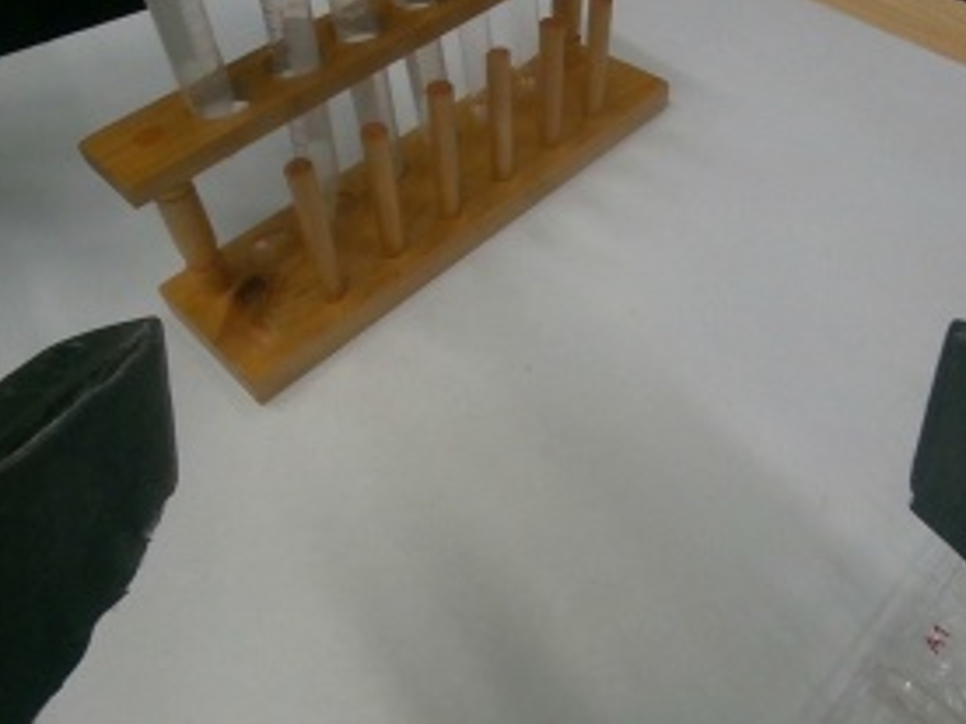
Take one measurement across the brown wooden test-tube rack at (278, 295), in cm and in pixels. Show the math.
Physical span ≈ 19.3 cm
Opposite edges: (186, 263), (608, 22)
Span in the image = sqrt((608 - 186)^2 + (263 - 22)^2) = 486 px
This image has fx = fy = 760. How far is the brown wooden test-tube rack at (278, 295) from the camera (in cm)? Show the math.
Depth = focal length * physical span / span in the image = 760 * 19.3 / 486 = 30.2 cm
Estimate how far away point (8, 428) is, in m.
0.06
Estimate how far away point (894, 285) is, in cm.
28.5
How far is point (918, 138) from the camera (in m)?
0.34
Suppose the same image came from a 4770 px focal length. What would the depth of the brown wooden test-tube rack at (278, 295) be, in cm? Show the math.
Depth = focal length * physical span / span in the image = 4770 * 19.3 / 486 = 189.4 cm
